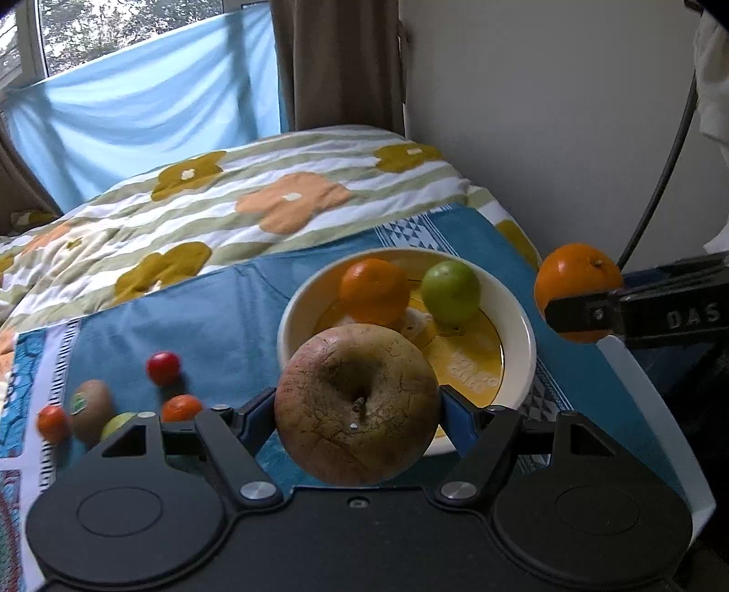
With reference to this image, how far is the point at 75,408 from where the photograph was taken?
205 mm

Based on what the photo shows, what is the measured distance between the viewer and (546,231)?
0.853 m

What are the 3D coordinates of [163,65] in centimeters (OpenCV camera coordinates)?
(-81.8, -105.3, 95.6)

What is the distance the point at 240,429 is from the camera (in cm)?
10.2

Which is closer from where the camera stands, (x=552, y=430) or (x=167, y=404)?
(x=552, y=430)

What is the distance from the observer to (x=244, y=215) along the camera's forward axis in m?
0.782

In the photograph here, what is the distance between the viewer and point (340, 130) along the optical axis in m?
1.166

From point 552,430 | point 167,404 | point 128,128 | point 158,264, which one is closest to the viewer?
point 552,430

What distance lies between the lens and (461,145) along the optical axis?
3.480 ft

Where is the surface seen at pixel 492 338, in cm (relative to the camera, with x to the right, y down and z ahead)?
(11.7, 2.0, 28.0)

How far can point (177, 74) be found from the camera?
1.020 m

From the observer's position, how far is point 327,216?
2.561 ft

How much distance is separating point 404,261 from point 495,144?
0.851m

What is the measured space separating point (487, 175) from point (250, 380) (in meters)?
1.041

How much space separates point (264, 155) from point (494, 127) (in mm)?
747

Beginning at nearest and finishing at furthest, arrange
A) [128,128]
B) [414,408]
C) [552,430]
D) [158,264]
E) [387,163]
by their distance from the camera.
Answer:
[552,430] → [414,408] → [158,264] → [387,163] → [128,128]

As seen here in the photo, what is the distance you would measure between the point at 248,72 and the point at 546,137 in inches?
48.38

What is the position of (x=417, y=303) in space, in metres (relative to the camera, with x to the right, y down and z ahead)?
(0.054, -0.011, 0.313)

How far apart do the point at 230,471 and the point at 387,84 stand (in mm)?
1555

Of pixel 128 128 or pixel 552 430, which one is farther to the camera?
pixel 128 128

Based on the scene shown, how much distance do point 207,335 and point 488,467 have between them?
293 millimetres

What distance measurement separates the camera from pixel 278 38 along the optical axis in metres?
1.001

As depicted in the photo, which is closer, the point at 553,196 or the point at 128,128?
the point at 553,196
